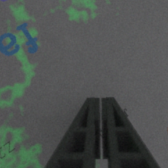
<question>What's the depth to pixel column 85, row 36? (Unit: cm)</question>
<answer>11.2</answer>
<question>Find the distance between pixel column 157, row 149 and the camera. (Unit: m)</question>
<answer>0.121</answer>
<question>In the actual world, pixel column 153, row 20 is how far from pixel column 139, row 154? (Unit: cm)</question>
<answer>8.4</answer>
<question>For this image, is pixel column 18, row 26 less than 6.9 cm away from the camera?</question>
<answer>no</answer>
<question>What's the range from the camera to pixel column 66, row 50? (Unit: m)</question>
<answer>0.109</answer>
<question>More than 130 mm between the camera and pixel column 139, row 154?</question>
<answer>no</answer>
